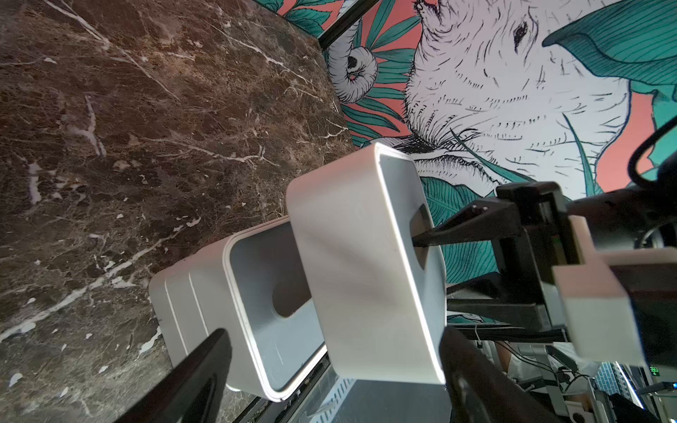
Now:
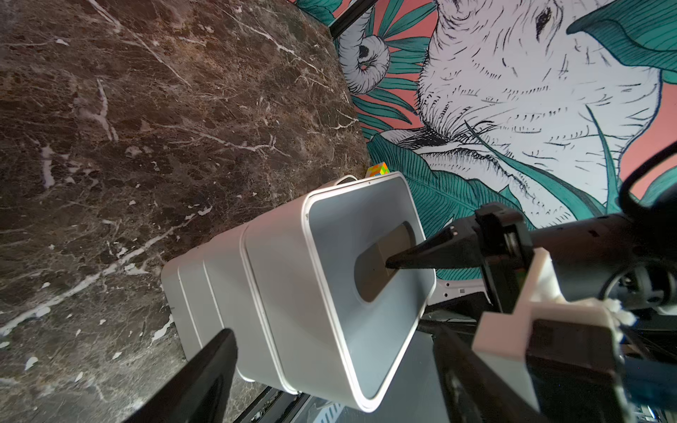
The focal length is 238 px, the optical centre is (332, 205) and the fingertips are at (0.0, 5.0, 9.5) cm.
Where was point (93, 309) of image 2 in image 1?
[79, 323]
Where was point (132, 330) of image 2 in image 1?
[118, 343]
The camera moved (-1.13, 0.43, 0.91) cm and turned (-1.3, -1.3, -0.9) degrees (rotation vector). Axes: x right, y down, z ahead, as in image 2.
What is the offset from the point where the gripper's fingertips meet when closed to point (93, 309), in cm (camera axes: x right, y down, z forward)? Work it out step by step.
In image 1: (79, 323)
Lens distortion: small
Corrected for the turn = (79, 323) rotated by (1.3, 1.3, 0.9) degrees = (91, 310)
Parallax in x = 91 - 93 = -2 px, too small to triangulate
Estimated depth ~ 22.4 cm
Right of the camera ~ -22.6 cm
Down from the camera ~ 9.2 cm
Offset = (right, down, depth) - fingertips = (-22.6, 9.2, 22.4) - (0.0, 5.0, 9.5) = (-22.6, 4.2, 12.9) cm
If I closed now, would that point be between the fingertips? no
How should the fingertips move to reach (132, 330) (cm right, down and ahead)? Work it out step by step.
In image 1: (118, 343)
Lens distortion: small
Corrected for the turn = (118, 343) rotated by (1.3, 1.3, 0.9) degrees = (128, 330)
Parallax in x = 128 - 132 = -4 px, too small to triangulate
Estimated depth ~ 24.0 cm
Right of the camera ~ -20.3 cm
Down from the camera ~ 11.9 cm
Offset = (right, down, depth) - fingertips = (-20.3, 11.9, 24.0) - (0.0, 5.0, 9.5) = (-20.3, 6.9, 14.5) cm
If I closed now, would that point be between the fingertips? no
